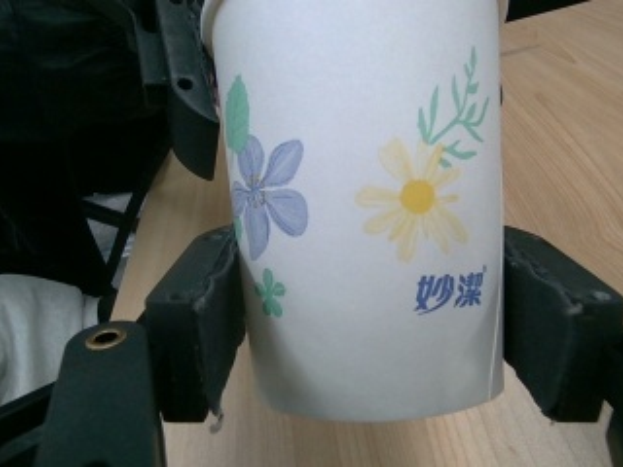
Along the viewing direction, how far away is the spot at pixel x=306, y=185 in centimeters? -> 6.9 cm
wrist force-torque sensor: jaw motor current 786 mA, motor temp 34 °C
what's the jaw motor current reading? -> 786 mA
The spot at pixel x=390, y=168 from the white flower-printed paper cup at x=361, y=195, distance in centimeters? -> 0.6 cm
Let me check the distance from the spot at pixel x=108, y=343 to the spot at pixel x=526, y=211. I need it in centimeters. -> 25.7 cm
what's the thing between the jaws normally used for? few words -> holding drinks
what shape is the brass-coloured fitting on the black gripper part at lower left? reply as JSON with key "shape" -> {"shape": "round"}
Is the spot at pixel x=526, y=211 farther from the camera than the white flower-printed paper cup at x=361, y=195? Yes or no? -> yes
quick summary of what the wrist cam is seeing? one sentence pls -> A white paper cup printed with flowers and blue Chinese characters sits between two black gripper jaws, with a light wood-grain surface behind it.
